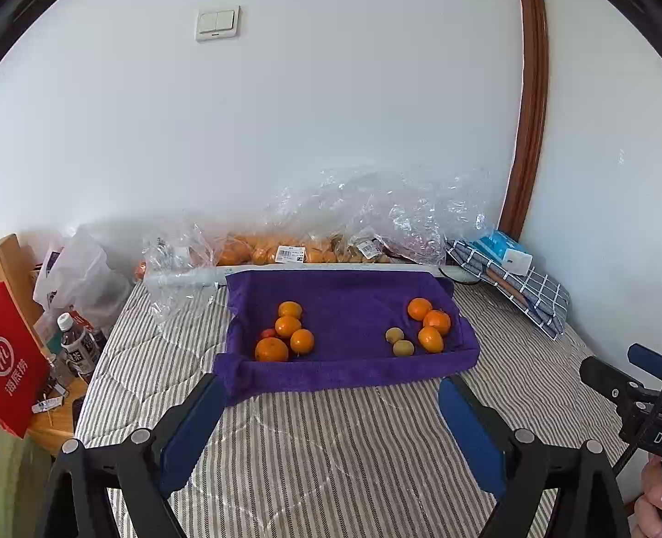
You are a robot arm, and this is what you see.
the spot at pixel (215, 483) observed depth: 0.200 m
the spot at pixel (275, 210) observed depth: 0.580 m
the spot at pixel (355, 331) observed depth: 0.408 m
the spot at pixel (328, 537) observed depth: 0.165 m
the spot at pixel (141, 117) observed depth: 0.436 m
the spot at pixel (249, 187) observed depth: 0.571 m
